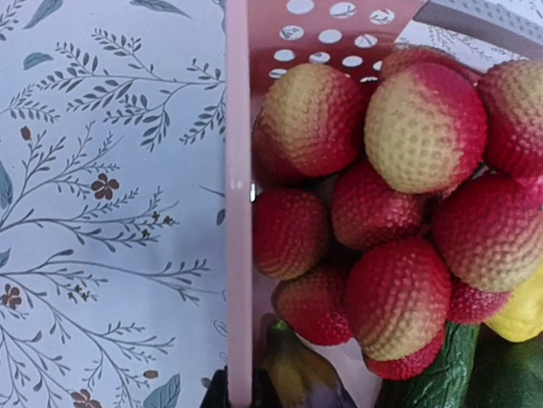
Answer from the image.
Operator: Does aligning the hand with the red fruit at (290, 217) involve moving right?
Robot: Yes
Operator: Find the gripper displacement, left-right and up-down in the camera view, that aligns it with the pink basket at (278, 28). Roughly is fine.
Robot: Right by 1 centimetre, up by 10 centimetres
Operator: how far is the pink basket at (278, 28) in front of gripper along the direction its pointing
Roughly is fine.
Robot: ~6 centimetres
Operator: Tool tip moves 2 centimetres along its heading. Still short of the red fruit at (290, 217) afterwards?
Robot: Yes
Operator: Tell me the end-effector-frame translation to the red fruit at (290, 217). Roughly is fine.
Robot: Right by 2 centimetres, up by 4 centimetres, forward by 4 centimetres
